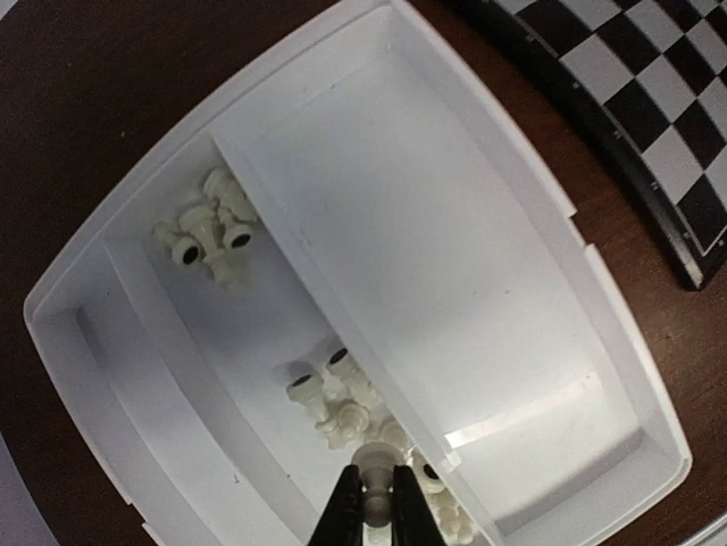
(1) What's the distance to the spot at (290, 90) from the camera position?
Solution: Maybe 16.1 cm.
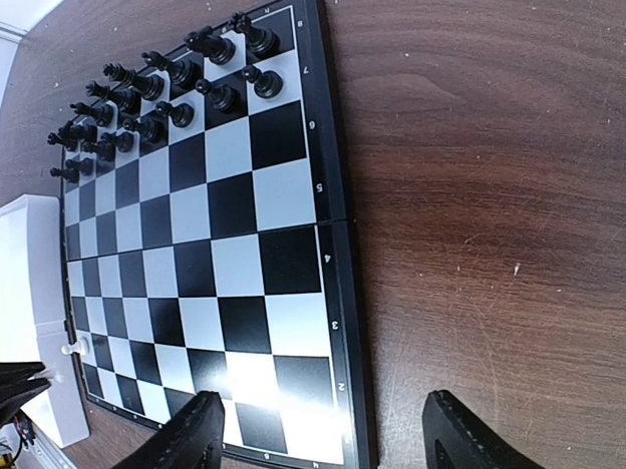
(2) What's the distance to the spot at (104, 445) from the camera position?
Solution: Maybe 27.8 cm.
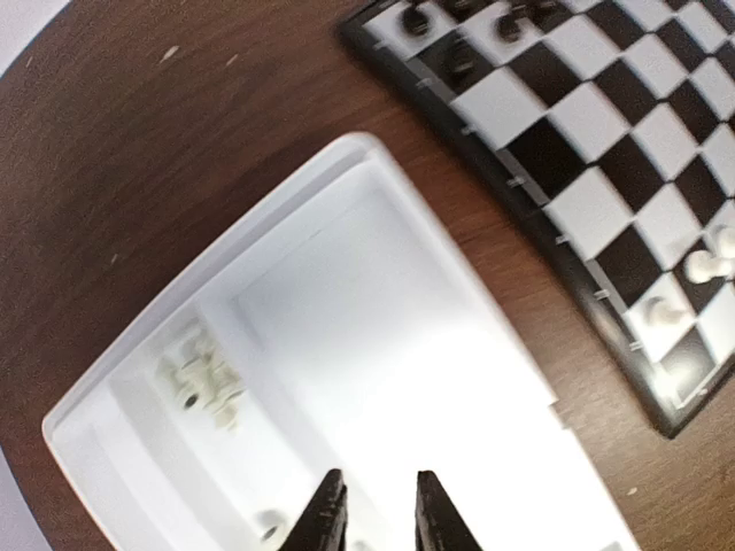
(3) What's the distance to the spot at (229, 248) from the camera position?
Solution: Maybe 15.3 cm.
